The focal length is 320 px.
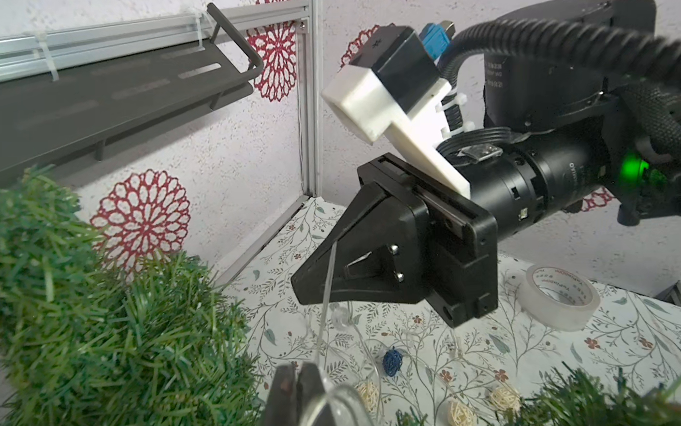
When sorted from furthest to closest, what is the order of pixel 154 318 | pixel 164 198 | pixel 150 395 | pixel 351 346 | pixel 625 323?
1. pixel 625 323
2. pixel 351 346
3. pixel 164 198
4. pixel 154 318
5. pixel 150 395

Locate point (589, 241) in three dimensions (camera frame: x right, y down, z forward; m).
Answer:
(0.470, 0.049, 0.683)

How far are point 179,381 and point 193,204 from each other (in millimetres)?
387

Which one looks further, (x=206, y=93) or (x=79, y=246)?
(x=206, y=93)

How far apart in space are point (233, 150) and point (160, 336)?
440 millimetres

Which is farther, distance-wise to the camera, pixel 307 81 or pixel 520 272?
pixel 307 81

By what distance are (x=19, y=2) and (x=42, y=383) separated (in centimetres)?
30.8

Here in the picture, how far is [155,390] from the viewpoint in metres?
0.169

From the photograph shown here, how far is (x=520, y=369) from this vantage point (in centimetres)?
50.0

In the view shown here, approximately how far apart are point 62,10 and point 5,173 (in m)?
0.188

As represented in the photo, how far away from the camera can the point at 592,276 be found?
71.2 cm

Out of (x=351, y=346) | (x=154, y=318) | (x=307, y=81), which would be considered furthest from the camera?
(x=307, y=81)

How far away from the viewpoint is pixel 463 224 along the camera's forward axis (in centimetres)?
15.6

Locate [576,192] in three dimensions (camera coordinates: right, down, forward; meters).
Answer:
(0.125, -0.011, 0.190)

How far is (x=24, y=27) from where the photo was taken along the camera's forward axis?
0.848 ft

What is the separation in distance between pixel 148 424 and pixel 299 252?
48.5 cm

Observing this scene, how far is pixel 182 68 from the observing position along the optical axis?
37.8 centimetres

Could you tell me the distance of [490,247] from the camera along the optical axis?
0.525 ft

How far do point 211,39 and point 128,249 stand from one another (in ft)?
0.993

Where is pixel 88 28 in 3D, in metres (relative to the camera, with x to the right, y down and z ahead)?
(-0.262, -0.180, 0.300)

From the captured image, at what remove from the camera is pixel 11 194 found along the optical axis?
0.115 metres

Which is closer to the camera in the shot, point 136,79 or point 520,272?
point 136,79

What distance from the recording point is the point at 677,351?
54.1cm
